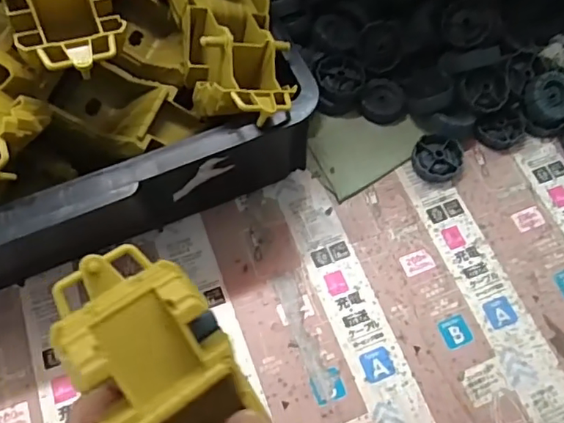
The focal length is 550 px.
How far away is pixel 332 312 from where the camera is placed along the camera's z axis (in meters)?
0.378

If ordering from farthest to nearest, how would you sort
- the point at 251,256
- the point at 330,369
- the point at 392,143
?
1. the point at 392,143
2. the point at 251,256
3. the point at 330,369

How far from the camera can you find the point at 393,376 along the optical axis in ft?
1.175

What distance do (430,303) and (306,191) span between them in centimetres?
12.5

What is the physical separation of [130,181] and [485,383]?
0.259 meters

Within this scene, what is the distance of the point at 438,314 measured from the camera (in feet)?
1.235

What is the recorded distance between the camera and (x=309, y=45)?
1.471 ft

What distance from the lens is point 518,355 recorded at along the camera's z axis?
1.187 feet

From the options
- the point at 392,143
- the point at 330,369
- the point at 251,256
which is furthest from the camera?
the point at 392,143

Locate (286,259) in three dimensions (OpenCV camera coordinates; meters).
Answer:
(0.003, 0.035, 0.396)

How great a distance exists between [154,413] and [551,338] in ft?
0.947

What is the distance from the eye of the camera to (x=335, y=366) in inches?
14.23

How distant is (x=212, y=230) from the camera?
407 mm

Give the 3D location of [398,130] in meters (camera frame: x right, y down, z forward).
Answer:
(0.096, -0.067, 0.445)

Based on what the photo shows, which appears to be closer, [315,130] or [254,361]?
[254,361]

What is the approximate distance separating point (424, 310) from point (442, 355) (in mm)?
33

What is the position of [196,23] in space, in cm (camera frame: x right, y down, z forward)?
(-5.1, -11.3, 33.2)

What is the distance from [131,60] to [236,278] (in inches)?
6.43

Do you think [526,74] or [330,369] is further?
[526,74]

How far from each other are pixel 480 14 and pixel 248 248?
27.0cm

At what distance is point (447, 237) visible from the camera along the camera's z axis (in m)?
0.402

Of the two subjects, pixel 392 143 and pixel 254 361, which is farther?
pixel 392 143

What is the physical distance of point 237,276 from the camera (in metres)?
0.391
